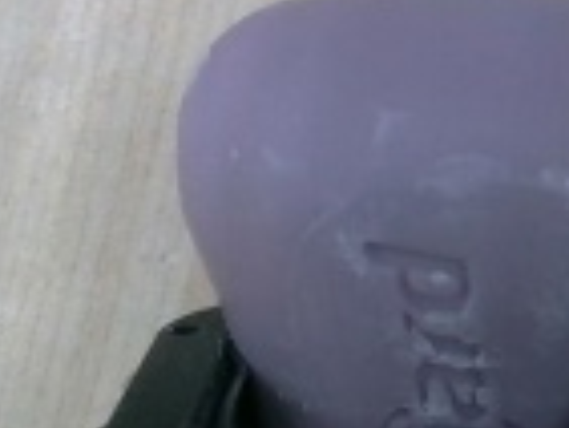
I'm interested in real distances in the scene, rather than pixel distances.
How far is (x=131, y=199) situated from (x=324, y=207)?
0.165 feet

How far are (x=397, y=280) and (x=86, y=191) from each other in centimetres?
5.7

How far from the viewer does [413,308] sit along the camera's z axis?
7.3 centimetres

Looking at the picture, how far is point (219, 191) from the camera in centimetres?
7.8

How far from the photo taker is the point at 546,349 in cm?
7.4

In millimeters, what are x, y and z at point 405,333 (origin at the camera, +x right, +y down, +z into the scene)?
(10, 10, 74)

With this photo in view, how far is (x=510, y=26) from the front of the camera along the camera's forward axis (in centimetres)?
7.7

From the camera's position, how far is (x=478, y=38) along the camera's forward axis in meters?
0.076

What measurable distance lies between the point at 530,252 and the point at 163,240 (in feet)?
0.194

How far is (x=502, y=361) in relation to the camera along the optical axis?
7.4 centimetres

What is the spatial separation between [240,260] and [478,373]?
0.076 feet

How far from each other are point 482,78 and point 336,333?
25 mm

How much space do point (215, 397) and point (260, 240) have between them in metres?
0.017

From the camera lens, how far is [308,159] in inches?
2.89

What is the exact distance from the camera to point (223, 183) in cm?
7.8

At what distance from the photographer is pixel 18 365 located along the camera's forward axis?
120 millimetres

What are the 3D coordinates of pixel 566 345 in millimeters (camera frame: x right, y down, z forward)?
(25, 11, 74)

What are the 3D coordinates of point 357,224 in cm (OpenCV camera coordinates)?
(0.6, 0.1, 7.3)
